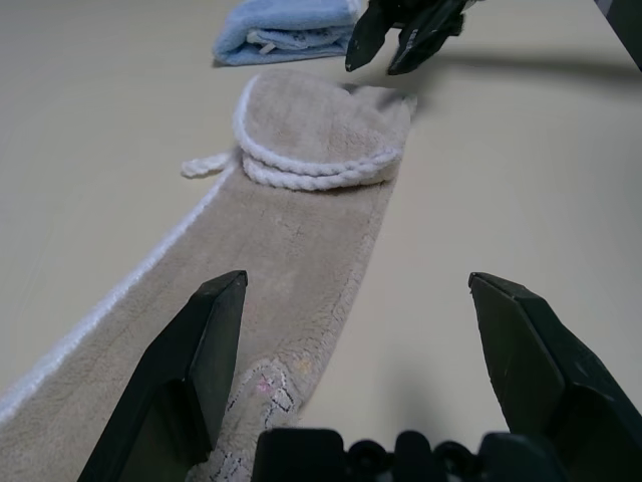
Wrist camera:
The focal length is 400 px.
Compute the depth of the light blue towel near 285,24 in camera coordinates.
About 0.438 m.
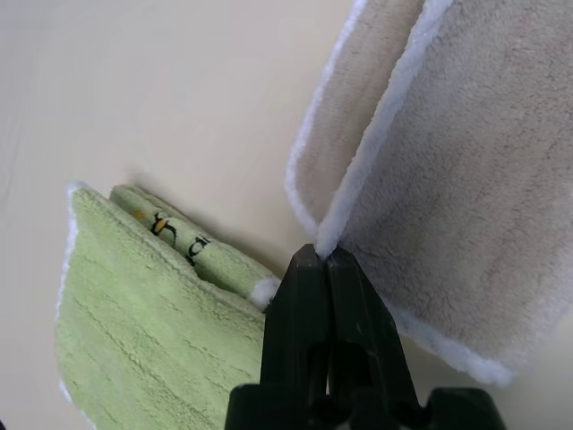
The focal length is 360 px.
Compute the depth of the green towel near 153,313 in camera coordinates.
About 0.167 m.
